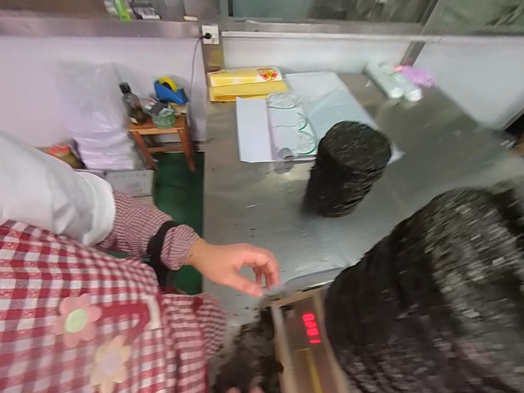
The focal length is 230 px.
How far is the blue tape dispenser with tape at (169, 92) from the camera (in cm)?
145.6
